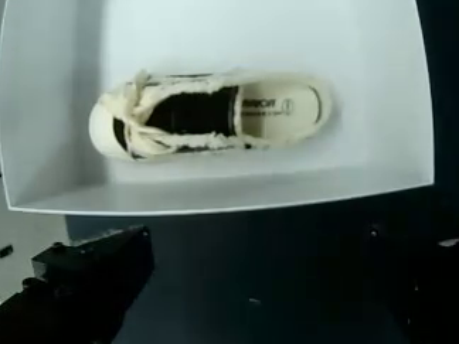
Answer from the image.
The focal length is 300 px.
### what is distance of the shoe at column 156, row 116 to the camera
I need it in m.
Estimated at 0.282 m.

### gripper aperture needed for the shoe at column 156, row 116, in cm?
Just about 6.6 cm.

